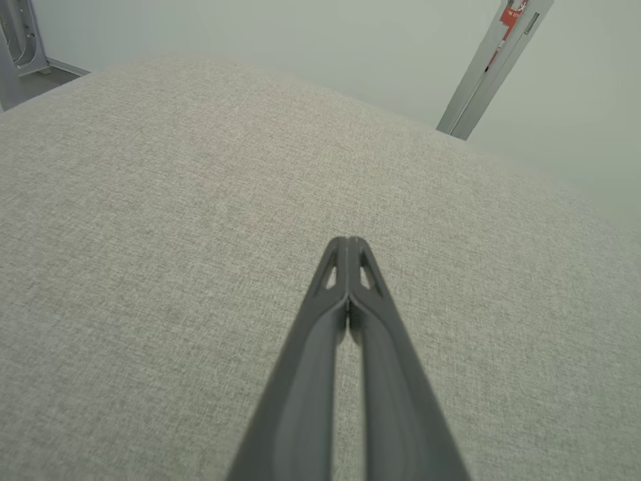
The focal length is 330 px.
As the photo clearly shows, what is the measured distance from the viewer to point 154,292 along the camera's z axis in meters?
0.164

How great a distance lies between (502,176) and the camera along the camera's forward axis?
0.330 meters

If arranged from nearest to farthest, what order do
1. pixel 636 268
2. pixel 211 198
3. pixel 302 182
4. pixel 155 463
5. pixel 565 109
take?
pixel 155 463 → pixel 211 198 → pixel 302 182 → pixel 636 268 → pixel 565 109

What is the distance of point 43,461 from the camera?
0.119 m

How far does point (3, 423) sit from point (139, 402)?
47 millimetres

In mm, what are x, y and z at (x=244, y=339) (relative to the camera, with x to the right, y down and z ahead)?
(-36, 46, 159)

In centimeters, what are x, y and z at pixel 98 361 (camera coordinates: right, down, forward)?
(-9.3, 5.0, 14.1)

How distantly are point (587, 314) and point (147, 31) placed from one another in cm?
91.1

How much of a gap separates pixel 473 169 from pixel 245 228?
0.245 m

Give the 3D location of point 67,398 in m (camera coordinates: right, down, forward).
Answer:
(-0.099, 0.062, 0.131)

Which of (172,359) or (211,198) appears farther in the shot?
(211,198)

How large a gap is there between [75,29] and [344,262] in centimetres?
100.5

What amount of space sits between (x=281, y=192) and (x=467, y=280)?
0.139 metres

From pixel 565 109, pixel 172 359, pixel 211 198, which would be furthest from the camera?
pixel 565 109

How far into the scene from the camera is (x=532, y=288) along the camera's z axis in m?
0.221

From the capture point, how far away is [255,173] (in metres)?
0.237

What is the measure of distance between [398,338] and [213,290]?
0.126 metres

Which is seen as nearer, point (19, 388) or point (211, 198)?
point (19, 388)

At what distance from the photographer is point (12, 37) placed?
0.731m

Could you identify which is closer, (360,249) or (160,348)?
(360,249)

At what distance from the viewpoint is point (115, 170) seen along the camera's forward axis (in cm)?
21.1

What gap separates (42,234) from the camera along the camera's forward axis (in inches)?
6.78

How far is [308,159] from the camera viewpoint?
10.36 inches
